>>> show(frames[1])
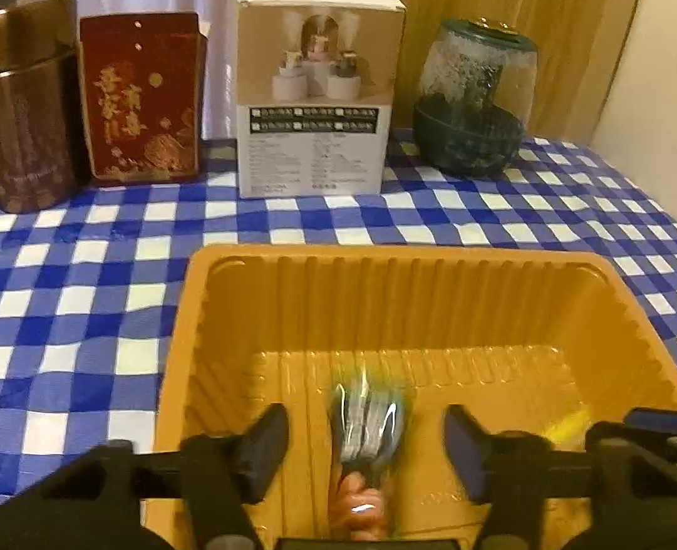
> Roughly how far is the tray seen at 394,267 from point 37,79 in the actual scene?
33.7 centimeters
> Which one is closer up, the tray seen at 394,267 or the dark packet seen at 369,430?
the dark packet
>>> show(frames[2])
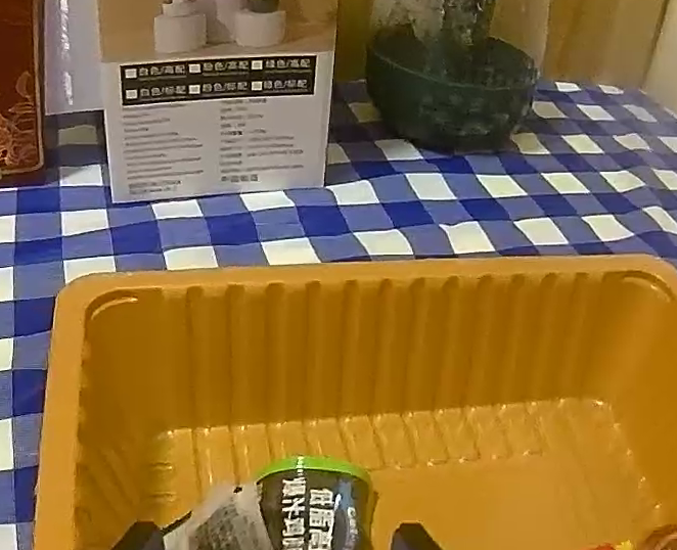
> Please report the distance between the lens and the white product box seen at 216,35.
40.1 centimeters
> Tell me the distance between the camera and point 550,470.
31.9 centimeters
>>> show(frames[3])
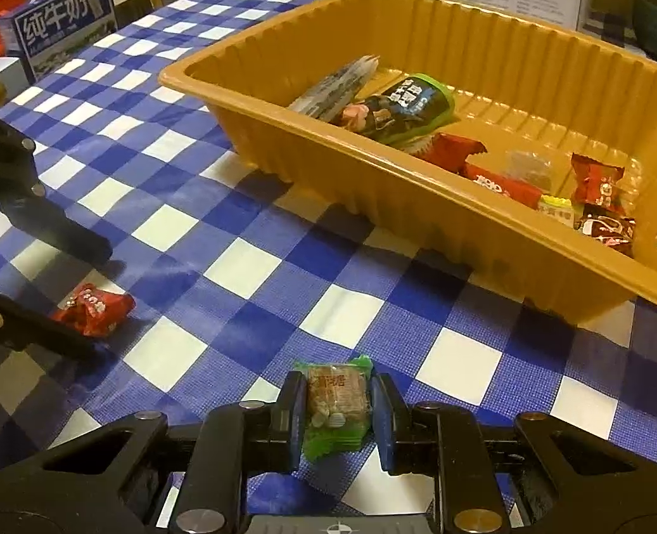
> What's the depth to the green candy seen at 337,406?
13.2 centimeters
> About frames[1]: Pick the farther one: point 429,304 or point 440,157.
point 440,157
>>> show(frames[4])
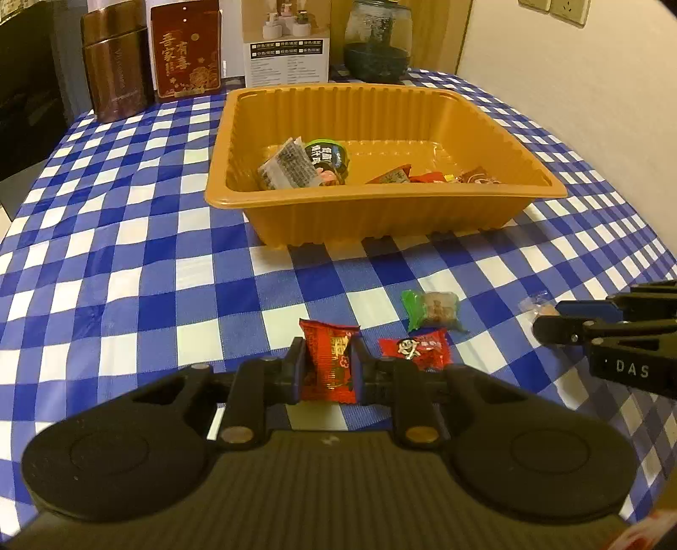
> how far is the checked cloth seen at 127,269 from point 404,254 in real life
20.8 centimeters
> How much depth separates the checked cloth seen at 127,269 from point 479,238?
5.2 centimeters
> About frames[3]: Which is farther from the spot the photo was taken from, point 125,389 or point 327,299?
point 327,299
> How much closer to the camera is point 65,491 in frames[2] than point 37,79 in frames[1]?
10.7 centimeters
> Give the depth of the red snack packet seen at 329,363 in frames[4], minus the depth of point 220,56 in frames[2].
-26.3 centimeters
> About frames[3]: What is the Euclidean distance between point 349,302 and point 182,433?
12.8 centimeters
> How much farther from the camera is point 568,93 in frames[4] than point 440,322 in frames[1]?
10.9 centimeters
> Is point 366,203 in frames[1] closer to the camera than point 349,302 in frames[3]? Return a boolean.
false
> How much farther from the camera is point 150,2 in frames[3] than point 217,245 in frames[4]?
113.1 centimeters
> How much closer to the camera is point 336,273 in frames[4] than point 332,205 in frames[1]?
20.7 centimeters
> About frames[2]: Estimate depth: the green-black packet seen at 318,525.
26.1 centimeters
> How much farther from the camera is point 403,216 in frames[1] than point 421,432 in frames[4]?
36.0 centimeters
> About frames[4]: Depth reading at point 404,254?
23.3 centimeters
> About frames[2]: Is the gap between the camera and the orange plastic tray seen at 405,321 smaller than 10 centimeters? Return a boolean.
false
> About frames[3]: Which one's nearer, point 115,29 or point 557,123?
point 557,123
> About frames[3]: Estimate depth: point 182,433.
8.6 centimeters
